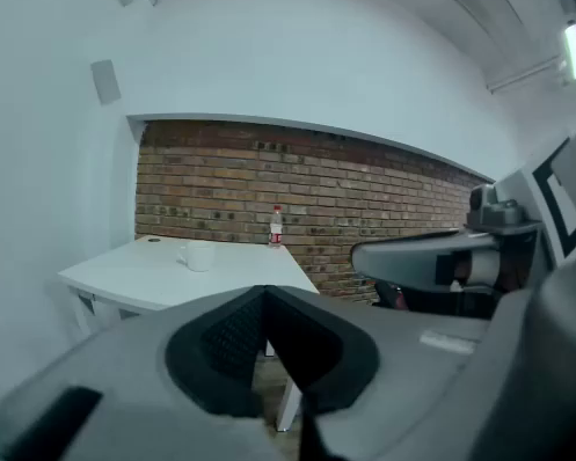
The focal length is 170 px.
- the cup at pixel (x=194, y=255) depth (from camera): 53 cm
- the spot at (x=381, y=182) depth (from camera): 109 cm
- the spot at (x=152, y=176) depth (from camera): 78 cm
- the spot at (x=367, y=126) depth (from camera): 85 cm
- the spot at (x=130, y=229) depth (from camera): 77 cm
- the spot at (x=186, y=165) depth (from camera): 82 cm
